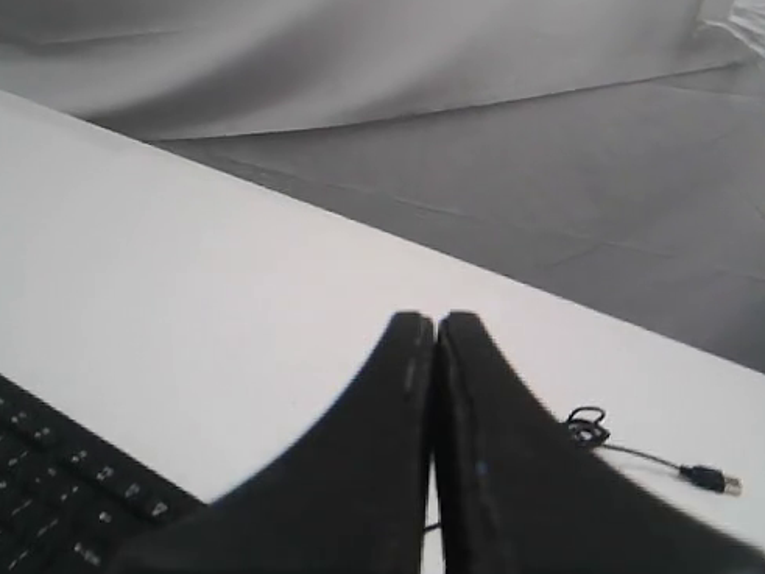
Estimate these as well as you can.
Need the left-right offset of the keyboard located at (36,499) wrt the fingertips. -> About 0.186 metres left.
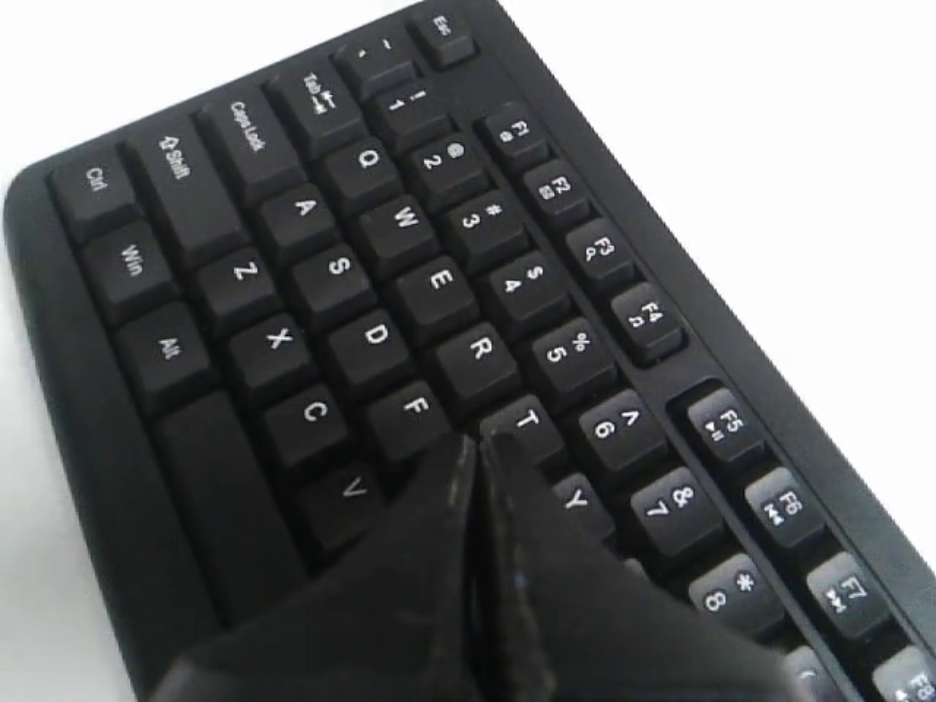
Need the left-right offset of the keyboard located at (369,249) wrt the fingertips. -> About 0.024 metres left.
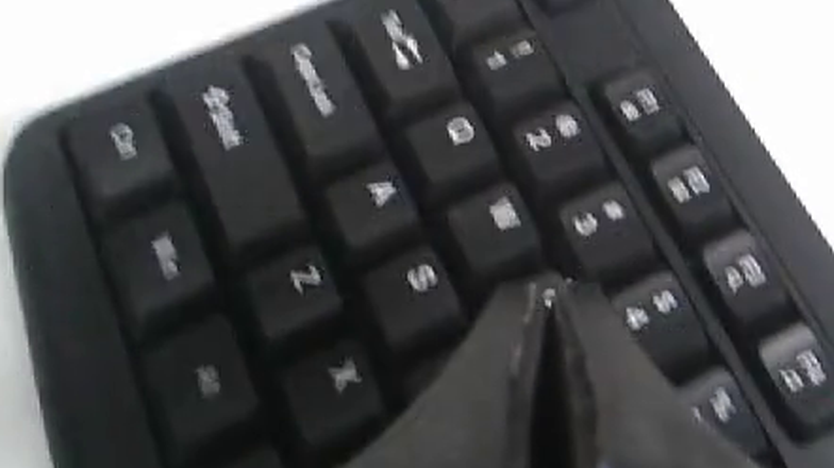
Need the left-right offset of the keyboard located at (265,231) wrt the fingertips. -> About 0.051 metres left.
